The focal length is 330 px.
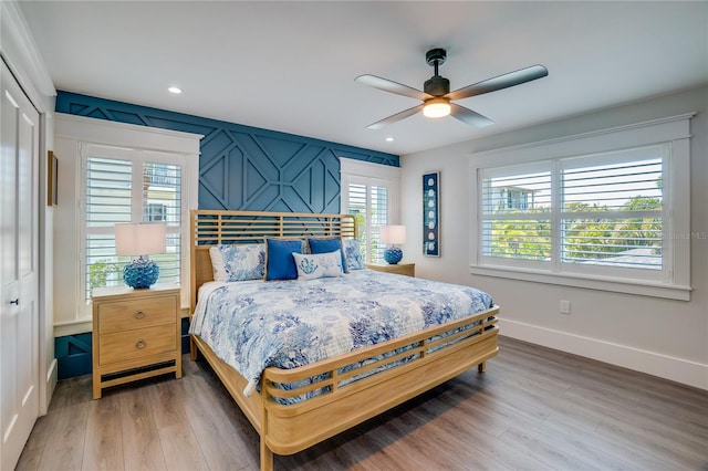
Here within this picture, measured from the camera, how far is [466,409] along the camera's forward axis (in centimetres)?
245

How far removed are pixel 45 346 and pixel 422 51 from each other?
3475mm

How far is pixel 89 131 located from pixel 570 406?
4637 millimetres

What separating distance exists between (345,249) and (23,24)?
3160 mm

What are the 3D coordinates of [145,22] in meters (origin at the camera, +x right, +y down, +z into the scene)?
(-1.24, -1.26, 1.97)

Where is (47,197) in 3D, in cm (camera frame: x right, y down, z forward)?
(-227, -28, 246)

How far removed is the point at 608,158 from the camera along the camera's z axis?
11.0ft

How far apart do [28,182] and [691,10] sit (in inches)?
159

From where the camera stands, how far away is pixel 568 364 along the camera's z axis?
3270mm

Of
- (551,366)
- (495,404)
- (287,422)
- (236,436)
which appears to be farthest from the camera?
(551,366)

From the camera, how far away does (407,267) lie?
15.6 feet

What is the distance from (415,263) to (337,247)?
1.83 meters

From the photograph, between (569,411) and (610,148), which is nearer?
(569,411)

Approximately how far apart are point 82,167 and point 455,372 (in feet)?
12.1

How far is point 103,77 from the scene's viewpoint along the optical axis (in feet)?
8.77

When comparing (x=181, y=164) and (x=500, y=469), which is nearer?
(x=500, y=469)

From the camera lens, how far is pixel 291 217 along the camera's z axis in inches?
169

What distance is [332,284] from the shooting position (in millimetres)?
3117

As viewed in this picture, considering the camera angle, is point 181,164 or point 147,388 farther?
point 181,164

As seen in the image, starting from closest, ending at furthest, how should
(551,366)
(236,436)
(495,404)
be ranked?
(236,436)
(495,404)
(551,366)

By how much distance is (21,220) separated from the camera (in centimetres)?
196

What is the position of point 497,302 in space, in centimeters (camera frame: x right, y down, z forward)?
(182, 85, 421)

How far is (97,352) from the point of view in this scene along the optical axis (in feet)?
8.54
